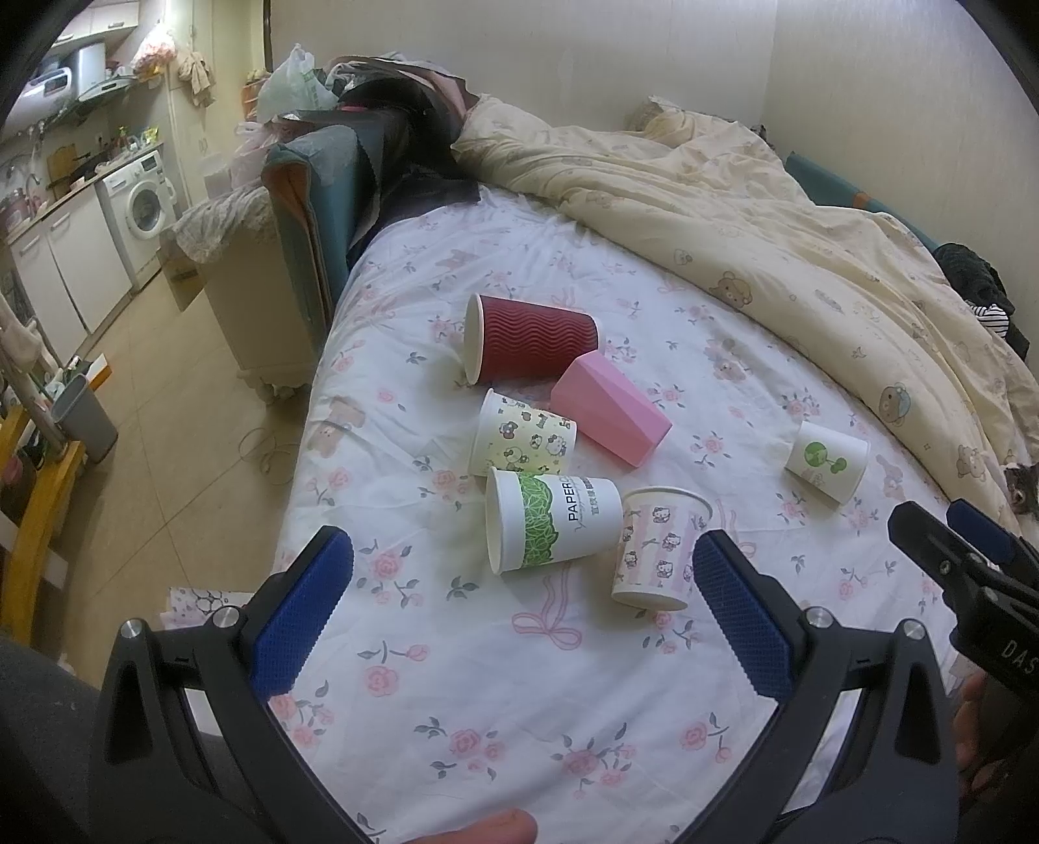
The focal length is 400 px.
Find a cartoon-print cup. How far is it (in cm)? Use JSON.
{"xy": [523, 442], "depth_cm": 27.7}
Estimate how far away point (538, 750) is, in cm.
17.5
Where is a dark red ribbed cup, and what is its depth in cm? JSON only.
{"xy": [530, 339], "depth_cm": 34.7}
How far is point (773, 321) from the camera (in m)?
0.463
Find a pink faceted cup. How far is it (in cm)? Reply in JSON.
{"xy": [611, 411], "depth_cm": 31.5}
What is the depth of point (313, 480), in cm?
28.2
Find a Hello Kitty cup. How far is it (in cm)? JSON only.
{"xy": [660, 549], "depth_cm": 22.6}
